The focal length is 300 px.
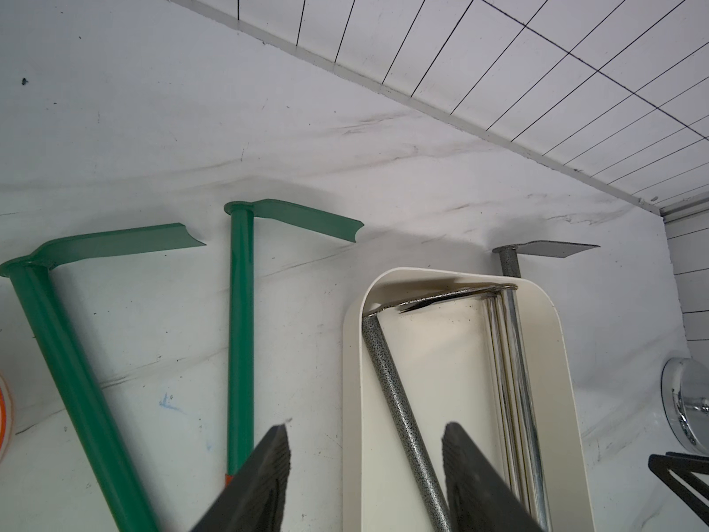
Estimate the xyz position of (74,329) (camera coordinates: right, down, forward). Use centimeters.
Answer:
(-22.4, 4.7, 23.6)

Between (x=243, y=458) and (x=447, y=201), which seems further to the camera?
(x=447, y=201)

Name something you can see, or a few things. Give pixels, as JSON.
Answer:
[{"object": "red grip", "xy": [229, 479]}]

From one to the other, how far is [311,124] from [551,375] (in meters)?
0.405

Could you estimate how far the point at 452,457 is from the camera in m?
0.082

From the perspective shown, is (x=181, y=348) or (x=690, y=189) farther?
(x=690, y=189)

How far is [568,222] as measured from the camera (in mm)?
527

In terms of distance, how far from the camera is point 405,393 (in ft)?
1.077

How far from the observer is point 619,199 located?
0.612 m

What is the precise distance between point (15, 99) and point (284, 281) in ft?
0.945

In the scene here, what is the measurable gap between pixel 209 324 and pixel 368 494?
0.225 meters

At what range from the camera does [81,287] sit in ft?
0.841

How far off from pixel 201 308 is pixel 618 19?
563mm

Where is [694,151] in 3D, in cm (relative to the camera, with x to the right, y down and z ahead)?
(58.7, -18.6, 51.7)

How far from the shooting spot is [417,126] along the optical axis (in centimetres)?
44.8

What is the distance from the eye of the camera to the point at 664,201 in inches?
25.28

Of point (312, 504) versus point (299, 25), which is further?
point (299, 25)

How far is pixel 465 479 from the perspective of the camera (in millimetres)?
73
